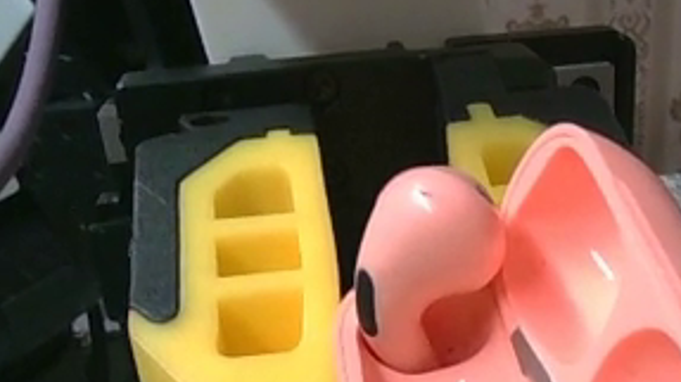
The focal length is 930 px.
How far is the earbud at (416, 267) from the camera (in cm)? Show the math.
Real size: about 2.1 cm
Endpoints: (368, 345), (472, 180)
Size in the image = sqrt((472 - 368)^2 + (345 - 180)^2) = 195 px
Distance from the camera = focal length * real size / size in the image = 930 * 2.1 / 195 = 10.0 cm
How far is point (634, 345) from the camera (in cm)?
8.0
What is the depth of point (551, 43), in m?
0.170
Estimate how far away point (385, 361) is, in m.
0.104
